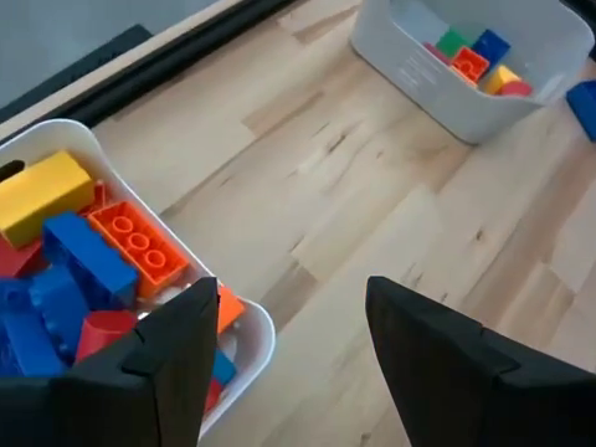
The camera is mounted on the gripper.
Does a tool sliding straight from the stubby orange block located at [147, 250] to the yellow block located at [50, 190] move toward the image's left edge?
Yes.

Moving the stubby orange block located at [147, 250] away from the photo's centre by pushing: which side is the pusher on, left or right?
Right.

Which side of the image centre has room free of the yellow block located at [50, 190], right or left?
Right.

